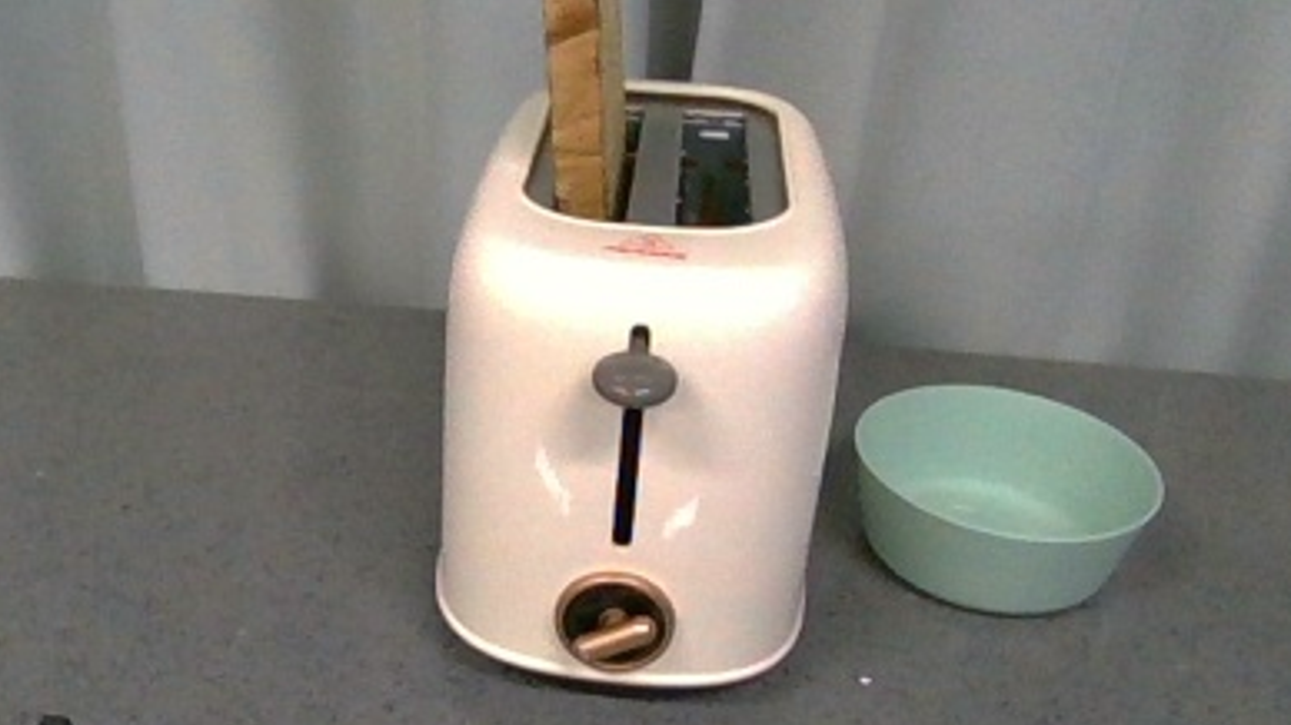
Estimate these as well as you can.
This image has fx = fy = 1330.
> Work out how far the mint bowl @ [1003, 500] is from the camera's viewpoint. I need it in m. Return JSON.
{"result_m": 0.591}
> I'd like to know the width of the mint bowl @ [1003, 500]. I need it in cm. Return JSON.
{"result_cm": 11.6}
